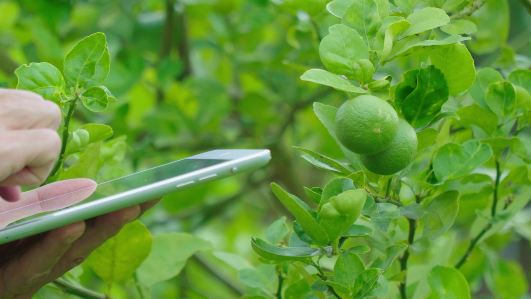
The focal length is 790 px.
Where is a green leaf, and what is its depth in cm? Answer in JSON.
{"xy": [423, 45], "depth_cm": 57.0}
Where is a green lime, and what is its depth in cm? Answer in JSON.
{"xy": [366, 124], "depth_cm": 54.7}
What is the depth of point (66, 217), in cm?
56.9
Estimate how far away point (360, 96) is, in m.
0.562
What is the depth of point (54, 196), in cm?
65.4
